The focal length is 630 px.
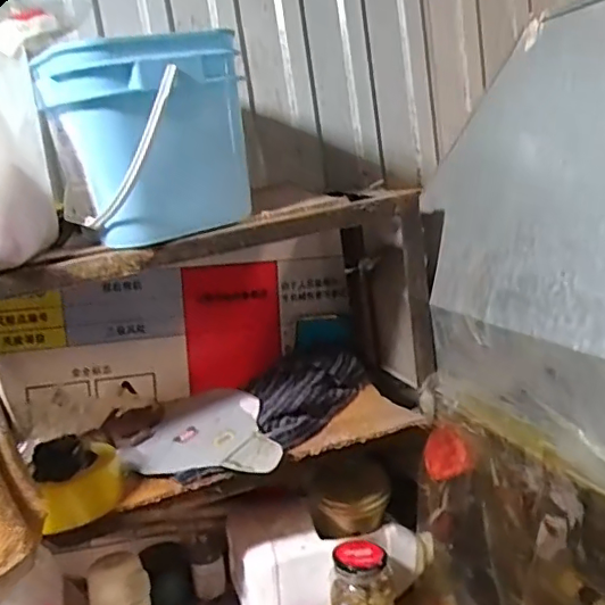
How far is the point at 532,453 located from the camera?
66.7 cm

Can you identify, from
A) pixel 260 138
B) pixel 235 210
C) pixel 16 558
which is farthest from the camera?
pixel 260 138

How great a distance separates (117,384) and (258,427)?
0.277 metres

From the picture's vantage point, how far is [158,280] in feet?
3.228

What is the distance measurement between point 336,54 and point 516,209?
0.474 m

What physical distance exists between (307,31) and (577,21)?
475 mm

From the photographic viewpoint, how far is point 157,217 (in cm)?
69.2

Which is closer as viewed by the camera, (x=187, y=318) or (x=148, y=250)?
(x=148, y=250)

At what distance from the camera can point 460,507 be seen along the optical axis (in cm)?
82.3

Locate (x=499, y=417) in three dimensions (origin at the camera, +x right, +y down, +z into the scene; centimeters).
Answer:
(22.4, 13.1, 72.0)

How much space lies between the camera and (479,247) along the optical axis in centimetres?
74.2

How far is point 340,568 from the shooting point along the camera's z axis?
82.4 cm

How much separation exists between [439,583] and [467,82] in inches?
31.33

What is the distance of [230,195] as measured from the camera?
0.749 meters

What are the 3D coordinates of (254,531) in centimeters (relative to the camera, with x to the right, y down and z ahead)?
(-7.7, 36.6, 101.3)

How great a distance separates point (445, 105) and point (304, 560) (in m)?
0.753

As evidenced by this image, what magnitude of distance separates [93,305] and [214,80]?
0.411 metres

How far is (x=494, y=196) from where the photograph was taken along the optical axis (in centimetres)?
73.1

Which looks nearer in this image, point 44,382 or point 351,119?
point 44,382

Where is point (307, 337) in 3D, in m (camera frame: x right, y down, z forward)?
(0.009, 0.058, 1.055)

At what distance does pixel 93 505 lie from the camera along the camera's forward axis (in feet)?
2.502

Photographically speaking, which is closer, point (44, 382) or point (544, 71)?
point (544, 71)

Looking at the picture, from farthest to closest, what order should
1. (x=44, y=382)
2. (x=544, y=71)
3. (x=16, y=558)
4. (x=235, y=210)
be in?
(x=44, y=382), (x=235, y=210), (x=544, y=71), (x=16, y=558)
